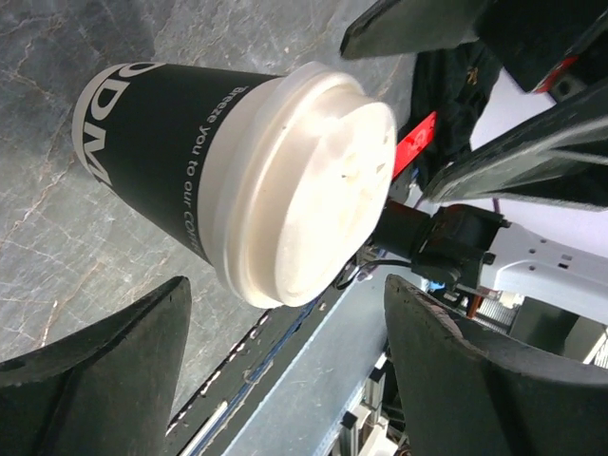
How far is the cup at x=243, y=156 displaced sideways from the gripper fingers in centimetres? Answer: left by 1.0cm
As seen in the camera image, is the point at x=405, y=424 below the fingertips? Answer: yes
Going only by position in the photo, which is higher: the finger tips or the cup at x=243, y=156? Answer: the cup at x=243, y=156
